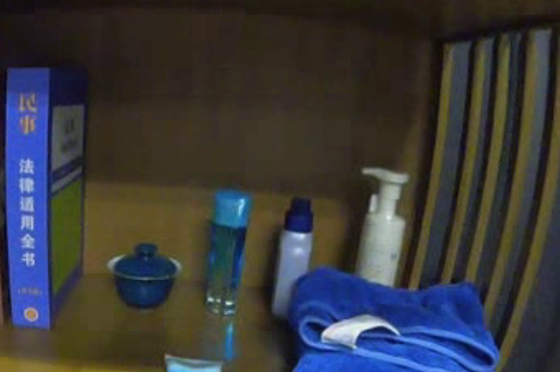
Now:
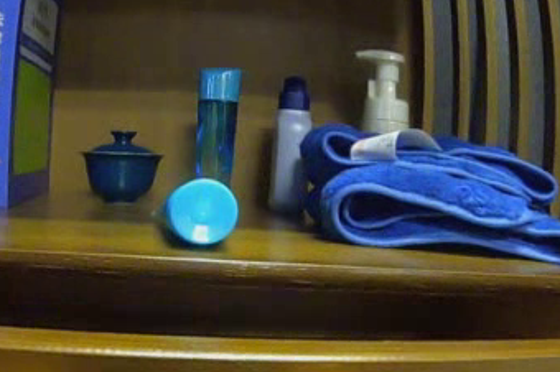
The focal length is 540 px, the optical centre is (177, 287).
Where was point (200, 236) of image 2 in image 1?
out of view
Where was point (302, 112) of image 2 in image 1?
[304, 235]
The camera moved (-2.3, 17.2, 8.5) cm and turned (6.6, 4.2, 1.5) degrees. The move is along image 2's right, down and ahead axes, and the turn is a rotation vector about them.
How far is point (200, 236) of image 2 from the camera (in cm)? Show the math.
In image 1: out of view, so can't triangulate
Depth by eye ≈ 24.1 cm
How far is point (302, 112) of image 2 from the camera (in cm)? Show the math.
In image 1: (304, 235)
Lens distortion: too large to triangulate
Depth by eye ≈ 43.7 cm
